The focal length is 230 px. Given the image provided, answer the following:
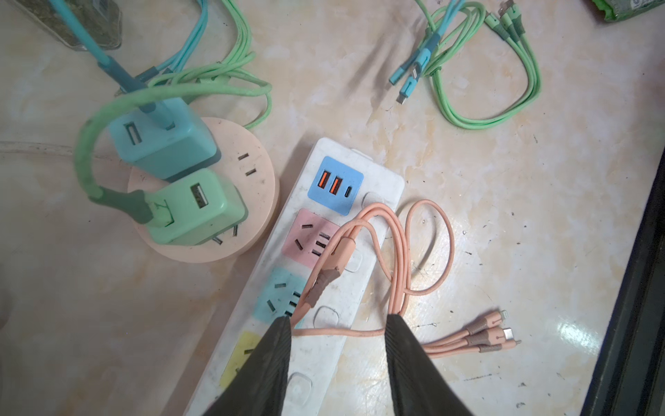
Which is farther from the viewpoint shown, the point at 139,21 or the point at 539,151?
the point at 539,151

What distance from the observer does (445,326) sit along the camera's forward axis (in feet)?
0.650

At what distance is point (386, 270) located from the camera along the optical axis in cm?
17.6

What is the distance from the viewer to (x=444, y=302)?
7.92 inches

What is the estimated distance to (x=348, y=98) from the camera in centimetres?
22.3

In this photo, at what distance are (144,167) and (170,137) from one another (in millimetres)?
25

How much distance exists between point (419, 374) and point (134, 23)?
1.052ft

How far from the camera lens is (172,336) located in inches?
6.84

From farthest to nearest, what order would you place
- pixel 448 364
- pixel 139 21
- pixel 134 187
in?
pixel 139 21, pixel 448 364, pixel 134 187

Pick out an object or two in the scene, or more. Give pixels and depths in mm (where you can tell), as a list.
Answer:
- cables [435, 68]
- pink cable [399, 252]
- white power strip [378, 172]: 182 mm

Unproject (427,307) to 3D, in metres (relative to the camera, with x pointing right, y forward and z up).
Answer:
(0.078, 0.199, -0.088)

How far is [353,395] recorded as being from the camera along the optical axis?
0.181 meters

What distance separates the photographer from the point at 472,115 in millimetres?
235

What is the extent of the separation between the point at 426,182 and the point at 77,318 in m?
0.293

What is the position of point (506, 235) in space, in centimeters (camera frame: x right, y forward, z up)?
(16.0, 21.8, -3.4)

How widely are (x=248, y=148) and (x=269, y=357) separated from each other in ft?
0.459

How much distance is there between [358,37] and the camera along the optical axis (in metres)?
0.236

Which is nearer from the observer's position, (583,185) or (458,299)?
(458,299)
